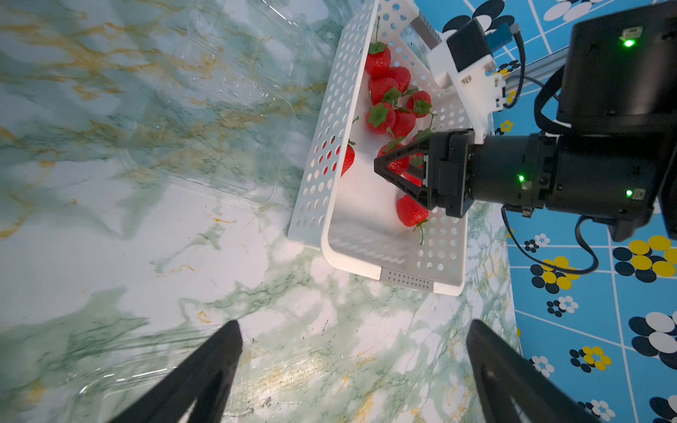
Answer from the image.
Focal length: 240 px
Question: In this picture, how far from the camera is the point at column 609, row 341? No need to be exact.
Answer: The camera is 52 cm from the point at column 609, row 341.

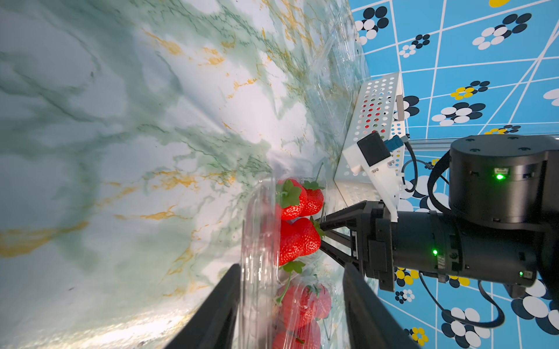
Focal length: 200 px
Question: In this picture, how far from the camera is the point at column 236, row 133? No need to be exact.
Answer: The camera is 18 cm from the point at column 236, row 133.

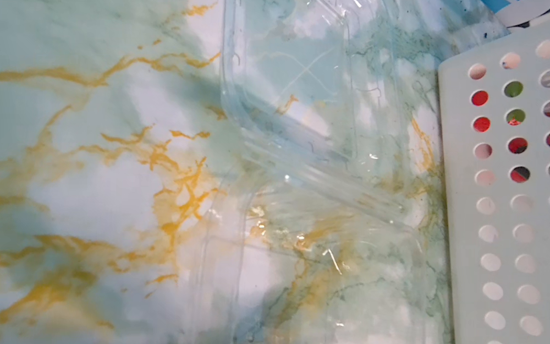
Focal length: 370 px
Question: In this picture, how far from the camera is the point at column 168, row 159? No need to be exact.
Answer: The camera is 11 cm from the point at column 168, row 159.

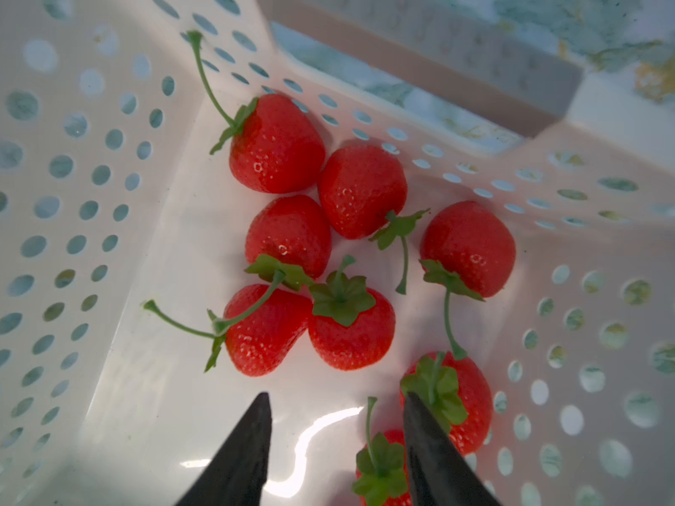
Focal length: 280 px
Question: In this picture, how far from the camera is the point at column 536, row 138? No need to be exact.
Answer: The camera is 8 cm from the point at column 536, row 138.

